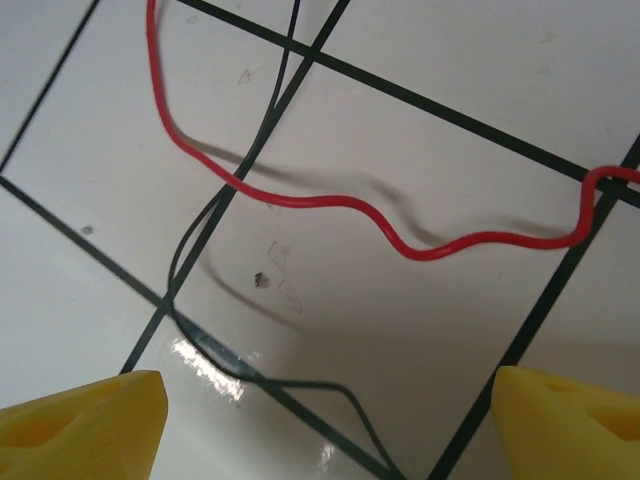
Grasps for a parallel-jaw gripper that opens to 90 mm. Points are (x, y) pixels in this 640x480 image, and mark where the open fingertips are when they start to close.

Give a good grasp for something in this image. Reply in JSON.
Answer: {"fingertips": [[201, 232], [259, 127]]}

